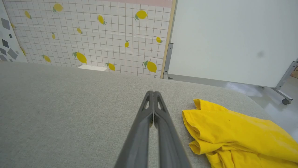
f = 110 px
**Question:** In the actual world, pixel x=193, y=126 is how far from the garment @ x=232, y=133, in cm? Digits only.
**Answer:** 6.3

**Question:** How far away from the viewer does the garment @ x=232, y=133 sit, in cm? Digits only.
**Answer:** 18.9

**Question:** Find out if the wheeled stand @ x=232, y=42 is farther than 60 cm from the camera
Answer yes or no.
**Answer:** Yes.

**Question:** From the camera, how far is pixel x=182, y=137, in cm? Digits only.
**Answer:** 21.6

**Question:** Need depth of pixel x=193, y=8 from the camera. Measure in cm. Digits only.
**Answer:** 82.6

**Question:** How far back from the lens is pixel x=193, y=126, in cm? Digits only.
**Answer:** 21.3

